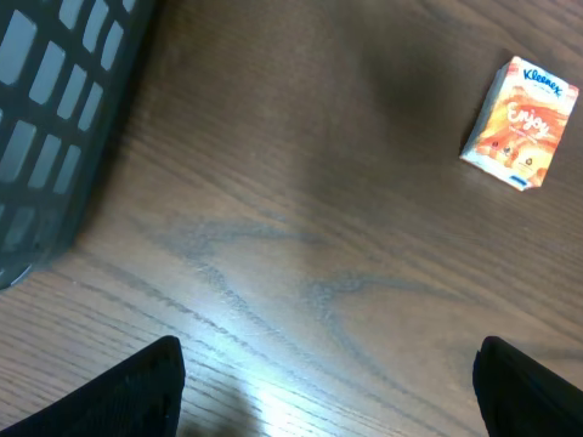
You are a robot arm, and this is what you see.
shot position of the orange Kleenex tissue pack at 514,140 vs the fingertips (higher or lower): higher
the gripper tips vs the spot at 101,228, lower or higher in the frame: lower
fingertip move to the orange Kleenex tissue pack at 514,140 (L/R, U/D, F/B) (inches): right by 5, then up by 0, then forward by 7
